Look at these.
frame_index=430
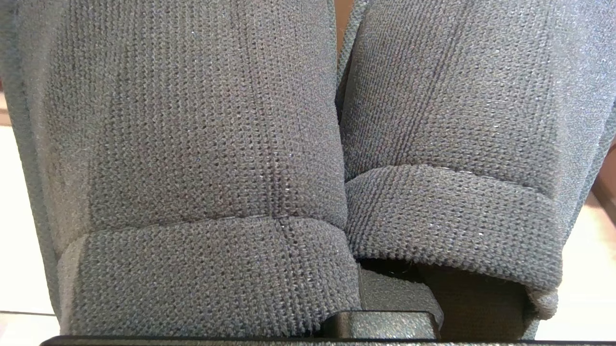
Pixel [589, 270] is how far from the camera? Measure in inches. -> About 31.9 inches.
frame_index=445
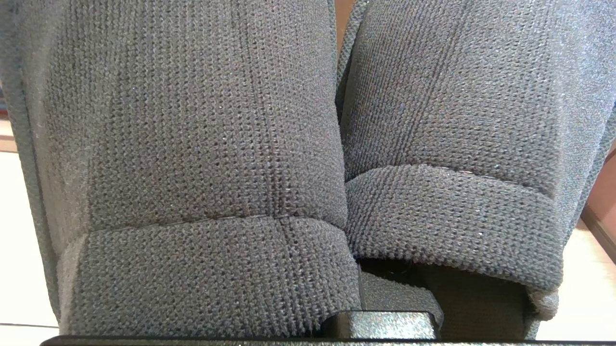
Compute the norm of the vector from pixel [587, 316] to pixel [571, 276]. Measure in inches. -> About 4.4 inches.
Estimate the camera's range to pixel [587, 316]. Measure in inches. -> About 30.6 inches.
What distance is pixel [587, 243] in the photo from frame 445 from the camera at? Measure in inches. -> About 37.1 inches.
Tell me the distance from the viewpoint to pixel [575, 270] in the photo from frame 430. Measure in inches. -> About 31.9 inches.
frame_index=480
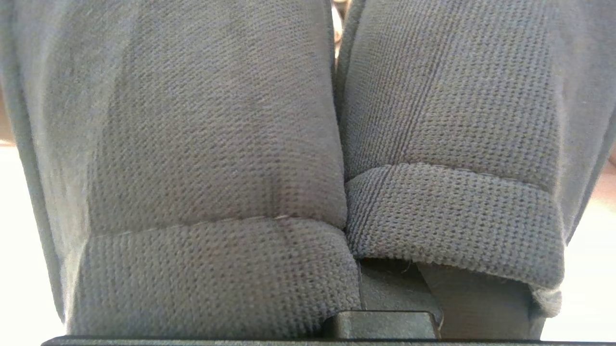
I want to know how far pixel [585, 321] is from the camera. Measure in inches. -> About 29.9 inches.
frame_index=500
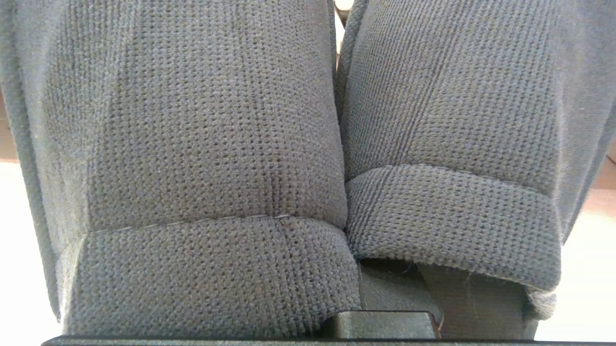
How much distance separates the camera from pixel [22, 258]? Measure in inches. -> About 29.7 inches.
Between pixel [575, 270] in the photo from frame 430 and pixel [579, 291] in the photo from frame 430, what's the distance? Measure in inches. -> About 2.5 inches.
